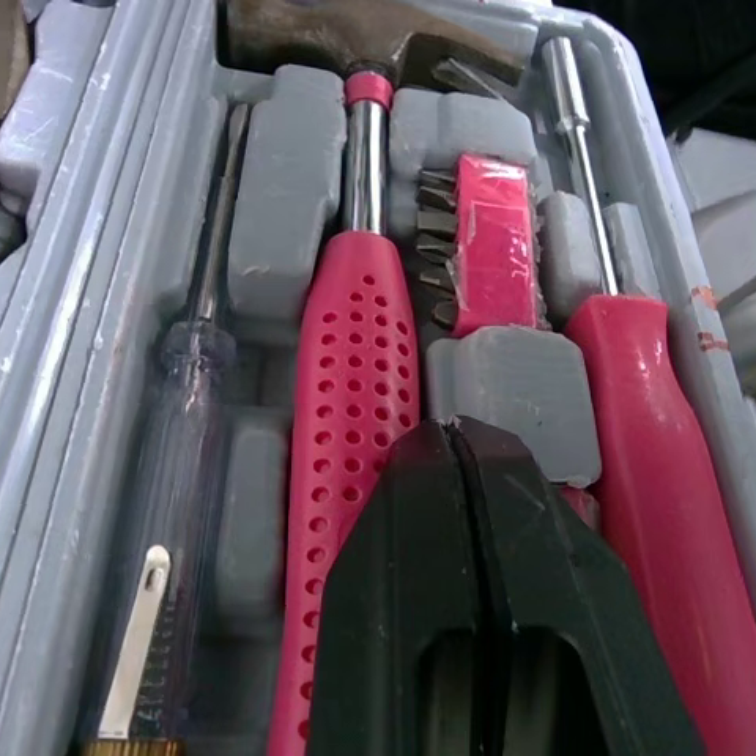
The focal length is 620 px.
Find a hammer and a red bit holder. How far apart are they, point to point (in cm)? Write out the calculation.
Hammer: pixel (359, 315), depth ≈ 10.9 cm
Red bit holder: pixel (492, 237), depth ≈ 12.7 cm
Gap in the image plane ≈ 3.2 cm
Depth gap = 12.7 - 10.9 = 1.8 cm
Total distance = √(gap in the image plane² + depth gap²) = √(3.2² + 1.8²) = 3.7 cm
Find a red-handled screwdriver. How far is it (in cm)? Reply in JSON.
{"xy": [657, 474], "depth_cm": 10.9}
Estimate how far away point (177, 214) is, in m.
0.114
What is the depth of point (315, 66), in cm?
15.0
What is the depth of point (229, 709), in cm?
8.6
